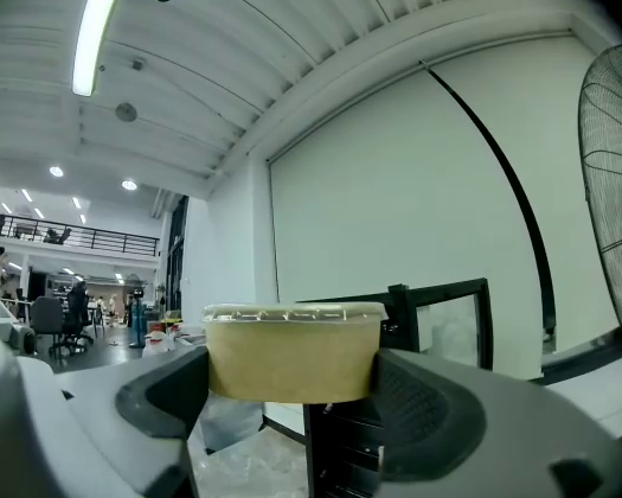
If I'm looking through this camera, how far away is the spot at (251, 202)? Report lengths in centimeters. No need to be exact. approx. 165 centimeters
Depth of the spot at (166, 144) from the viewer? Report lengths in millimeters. approx. 1632 millimeters
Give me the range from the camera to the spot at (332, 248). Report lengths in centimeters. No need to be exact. approx. 126 centimeters
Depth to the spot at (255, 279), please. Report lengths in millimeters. approx. 1425 millimeters
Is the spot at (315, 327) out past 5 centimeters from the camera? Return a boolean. true
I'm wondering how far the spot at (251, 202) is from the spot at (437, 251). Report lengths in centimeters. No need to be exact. approx. 153 centimeters
